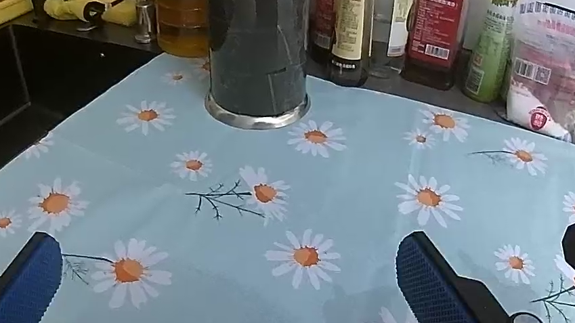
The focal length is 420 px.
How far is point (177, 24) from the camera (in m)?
0.561
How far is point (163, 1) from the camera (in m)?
0.553
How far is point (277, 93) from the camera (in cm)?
42.2
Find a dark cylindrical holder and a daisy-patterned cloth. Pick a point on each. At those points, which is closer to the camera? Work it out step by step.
Dark cylindrical holder: pixel (256, 13), depth ≈ 37.2 cm
Daisy-patterned cloth: pixel (229, 306), depth ≈ 26.4 cm
Compare the depths: 26.4 < 37.2
Closer to the camera: daisy-patterned cloth
